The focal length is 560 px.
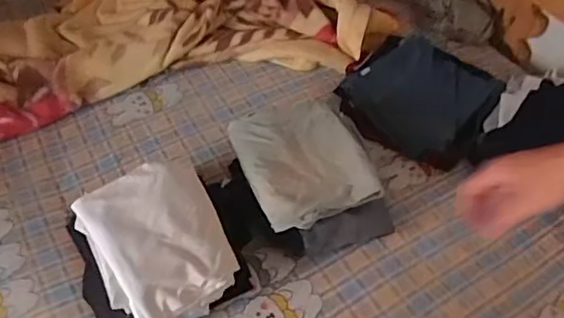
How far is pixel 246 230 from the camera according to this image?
1.156 metres

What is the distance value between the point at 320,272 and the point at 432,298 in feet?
0.711

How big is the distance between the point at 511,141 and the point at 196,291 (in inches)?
31.43

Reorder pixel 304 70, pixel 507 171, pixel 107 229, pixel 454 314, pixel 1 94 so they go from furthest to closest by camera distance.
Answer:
pixel 304 70 → pixel 1 94 → pixel 454 314 → pixel 107 229 → pixel 507 171

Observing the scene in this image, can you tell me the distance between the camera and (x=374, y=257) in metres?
1.176

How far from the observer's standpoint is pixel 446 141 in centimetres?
133.3

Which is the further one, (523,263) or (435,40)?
(435,40)

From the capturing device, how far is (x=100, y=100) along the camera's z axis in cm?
136.5

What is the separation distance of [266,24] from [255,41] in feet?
0.177

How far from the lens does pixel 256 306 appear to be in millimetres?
1069

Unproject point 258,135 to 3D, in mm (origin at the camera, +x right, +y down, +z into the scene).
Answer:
(-51, -49, 1188)

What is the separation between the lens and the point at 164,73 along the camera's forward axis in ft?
4.695

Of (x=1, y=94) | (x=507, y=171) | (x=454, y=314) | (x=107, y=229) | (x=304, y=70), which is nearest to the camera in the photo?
(x=507, y=171)

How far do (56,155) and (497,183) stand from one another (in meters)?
0.988

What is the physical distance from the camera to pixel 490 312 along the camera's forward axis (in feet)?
3.668

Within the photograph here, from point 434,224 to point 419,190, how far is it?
0.096 metres

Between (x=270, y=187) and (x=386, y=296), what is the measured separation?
0.306 meters

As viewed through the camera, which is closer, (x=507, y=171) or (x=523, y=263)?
(x=507, y=171)

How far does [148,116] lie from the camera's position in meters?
1.351

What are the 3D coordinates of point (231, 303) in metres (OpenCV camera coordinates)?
(-0.096, 0.270, 1.060)

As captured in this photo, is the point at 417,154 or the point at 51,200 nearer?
the point at 51,200

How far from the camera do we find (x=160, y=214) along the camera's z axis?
102.0 cm

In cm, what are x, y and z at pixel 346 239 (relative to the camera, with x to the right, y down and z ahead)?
(12.6, 15.9, 114.3)
